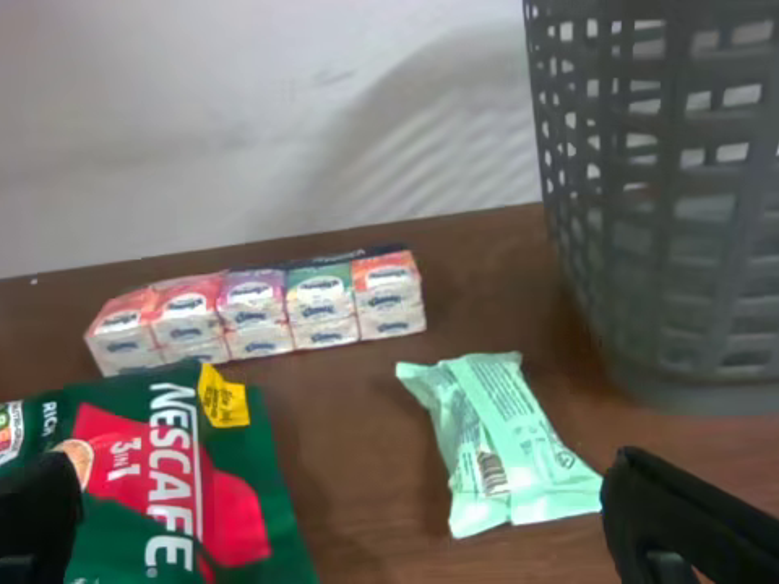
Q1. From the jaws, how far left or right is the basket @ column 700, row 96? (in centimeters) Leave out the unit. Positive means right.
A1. +14.0

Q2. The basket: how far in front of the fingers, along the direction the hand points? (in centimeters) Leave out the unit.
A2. 15.0

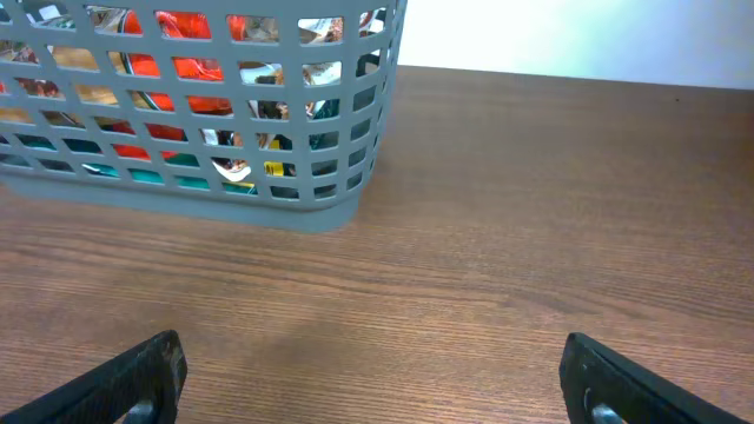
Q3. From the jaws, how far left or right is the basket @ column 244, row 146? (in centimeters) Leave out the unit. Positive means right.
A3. -8.3

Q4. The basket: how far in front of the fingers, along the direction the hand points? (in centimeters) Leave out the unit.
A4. 16.6

